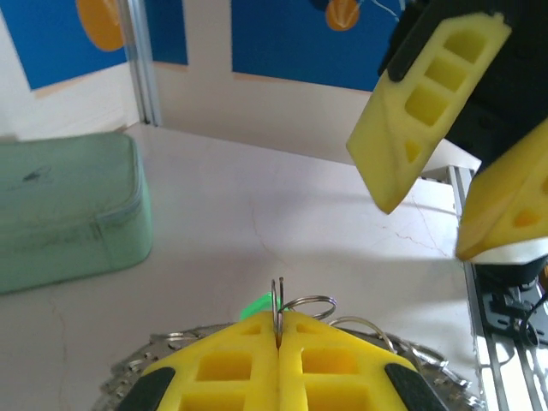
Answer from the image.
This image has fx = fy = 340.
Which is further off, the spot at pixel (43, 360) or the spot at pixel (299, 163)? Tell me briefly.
It's the spot at pixel (299, 163).

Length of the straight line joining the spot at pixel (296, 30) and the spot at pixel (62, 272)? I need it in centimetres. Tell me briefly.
It comes to 58.2 cm.

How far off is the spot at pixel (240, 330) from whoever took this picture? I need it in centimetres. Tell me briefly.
Depth: 8.0 cm.

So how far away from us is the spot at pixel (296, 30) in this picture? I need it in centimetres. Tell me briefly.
Somewhere near 66.1 cm.

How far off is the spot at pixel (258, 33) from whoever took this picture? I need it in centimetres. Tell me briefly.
The camera is 68.8 cm from the spot at pixel (258, 33).

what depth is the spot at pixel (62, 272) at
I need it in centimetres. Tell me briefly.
It's roughly 39.1 cm from the lens.

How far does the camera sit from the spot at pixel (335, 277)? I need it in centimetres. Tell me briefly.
42.9 cm or so.

